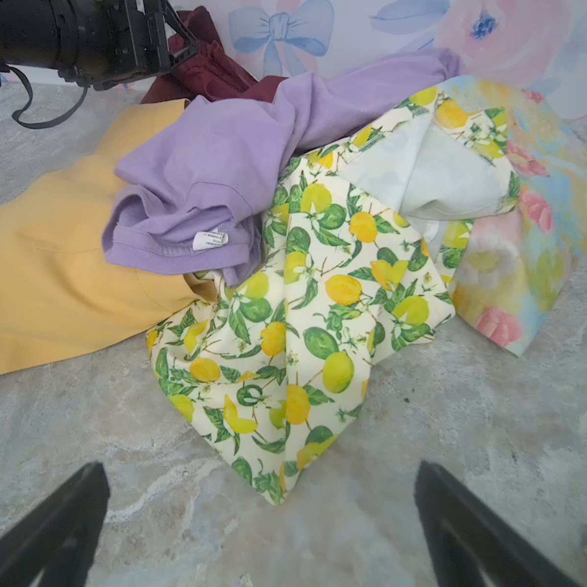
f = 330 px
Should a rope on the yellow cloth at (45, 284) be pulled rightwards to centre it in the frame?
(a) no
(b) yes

b

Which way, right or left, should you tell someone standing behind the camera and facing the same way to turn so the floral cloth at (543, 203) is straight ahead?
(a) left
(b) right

b

